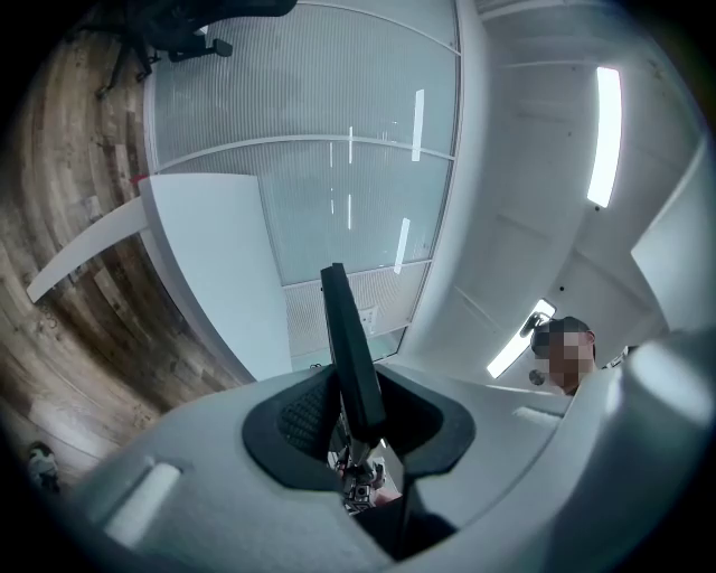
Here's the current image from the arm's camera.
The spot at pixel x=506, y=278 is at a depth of 2027 mm.
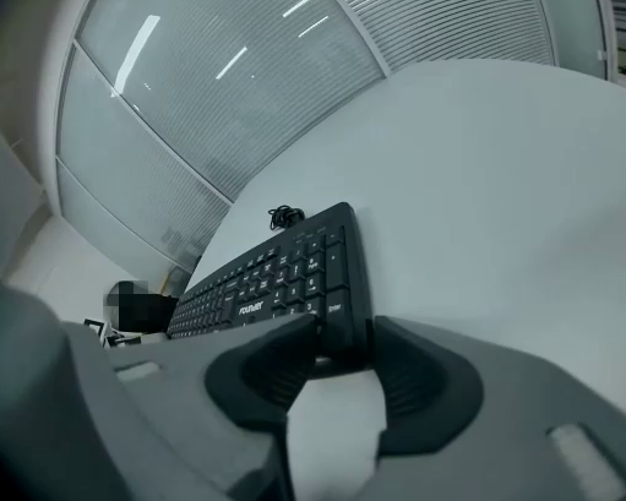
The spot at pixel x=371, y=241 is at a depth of 170 mm.
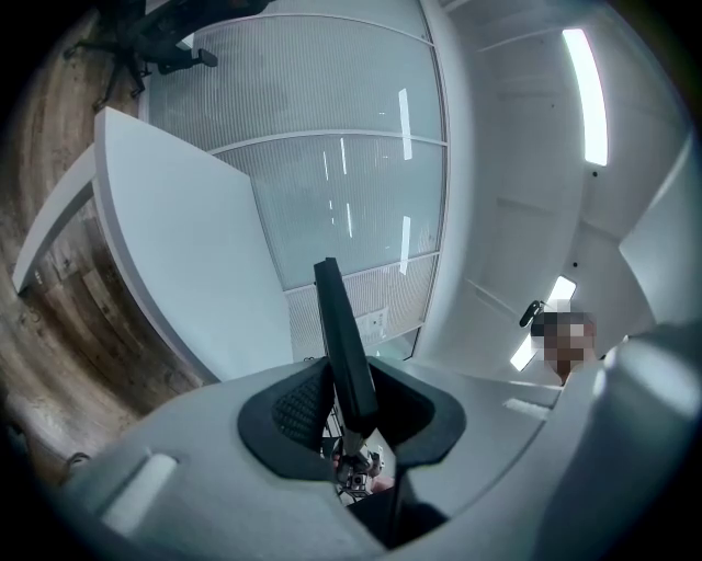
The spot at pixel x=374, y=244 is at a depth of 1454 mm.
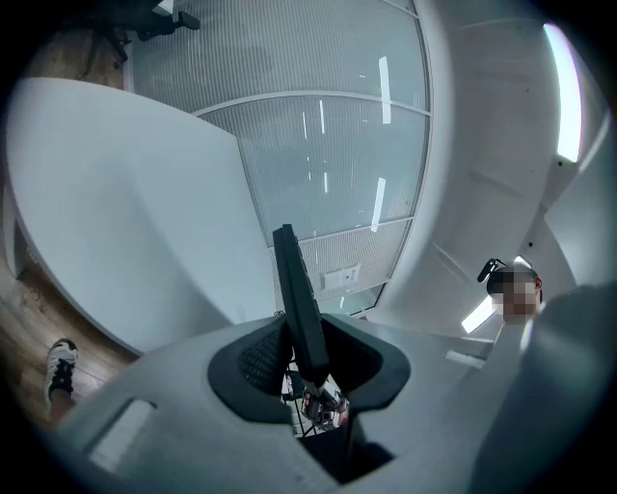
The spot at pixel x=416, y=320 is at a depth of 2566 mm.
